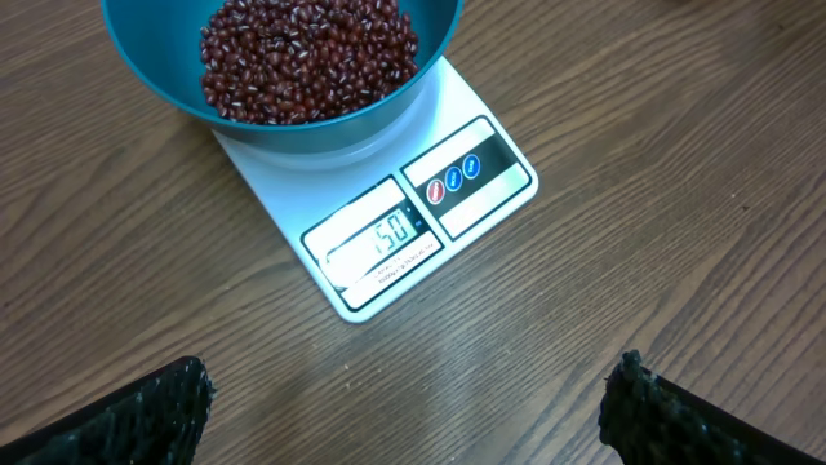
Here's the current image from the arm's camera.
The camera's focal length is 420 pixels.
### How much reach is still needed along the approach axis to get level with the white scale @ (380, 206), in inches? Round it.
6 inches.

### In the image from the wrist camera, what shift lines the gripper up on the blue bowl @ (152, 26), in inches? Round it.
5 inches to the left, then 3 inches up.

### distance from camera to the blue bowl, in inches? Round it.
8 inches.

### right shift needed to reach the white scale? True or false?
False.

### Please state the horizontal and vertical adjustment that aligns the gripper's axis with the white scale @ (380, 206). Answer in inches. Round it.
1 inch to the left, then 1 inch down.

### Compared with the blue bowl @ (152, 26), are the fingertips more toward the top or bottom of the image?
The fingertips are closer to the bottom edge than the blue bowl @ (152, 26).

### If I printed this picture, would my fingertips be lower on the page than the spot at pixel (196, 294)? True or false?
True.

